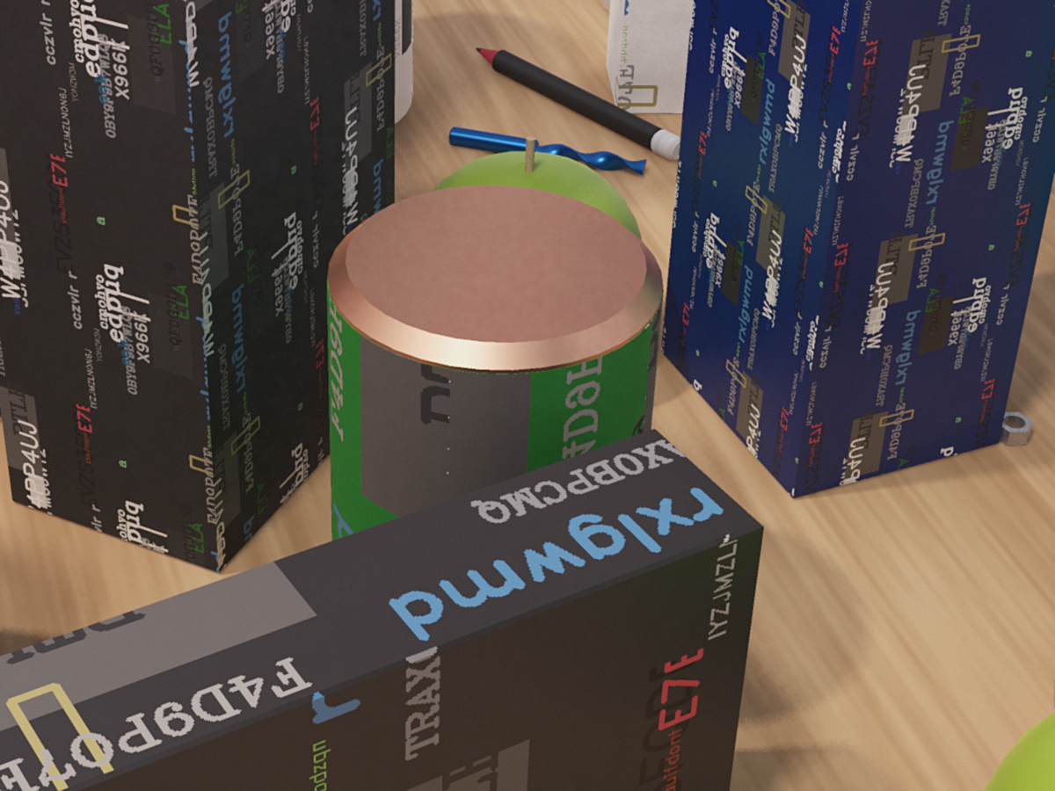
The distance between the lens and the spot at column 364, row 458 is 46.3 cm.
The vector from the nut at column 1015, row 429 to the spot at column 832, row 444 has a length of 6.3 cm.
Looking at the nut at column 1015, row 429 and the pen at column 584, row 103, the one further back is the pen.
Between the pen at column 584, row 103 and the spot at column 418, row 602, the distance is 38.9 cm.
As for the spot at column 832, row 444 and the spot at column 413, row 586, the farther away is the spot at column 832, row 444.
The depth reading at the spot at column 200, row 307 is 49.5 cm.
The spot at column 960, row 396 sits 58.2 cm from the camera.
